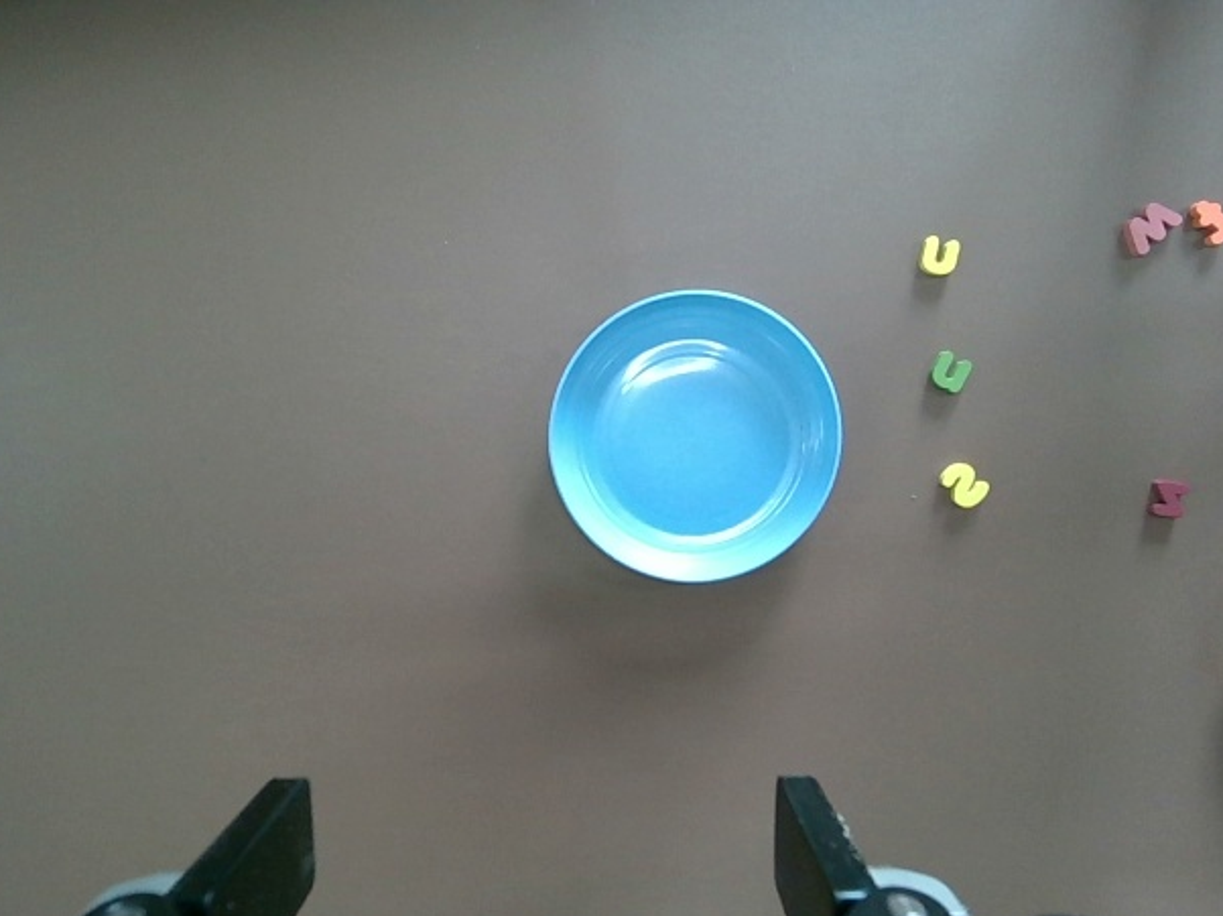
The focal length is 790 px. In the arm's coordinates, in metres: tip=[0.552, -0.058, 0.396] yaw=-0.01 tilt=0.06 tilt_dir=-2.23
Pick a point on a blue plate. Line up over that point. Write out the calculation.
Blue plate: pixel (695, 425)
Going straight down, the gripper lands at: (601, 510)
Error right in the picture ≈ 0.066 m
Error up in the picture ≈ 0.057 m
Picture right, in the arm's axes = (cos(yaw), sin(yaw)) = (cos(-0.01), sin(-0.01)) = (1.000, -0.010)
Picture up, in the arm's axes = (-sin(yaw), cos(yaw)) = (0.010, 1.000)
Move = error right · picture right + error up · picture up = 0.066 · (1.000, -0.010) + 0.057 · (0.010, 1.000) = (0.067, 0.056) m
Target = tip + move = (0.552, -0.058) + (0.067, 0.056) = (0.619, -0.002) m
Length of the move = √(0.067² + 0.056²) = 0.087 m
Lined up before moving (within 0.02 m)? 0.087 ≥ 0.02, so no
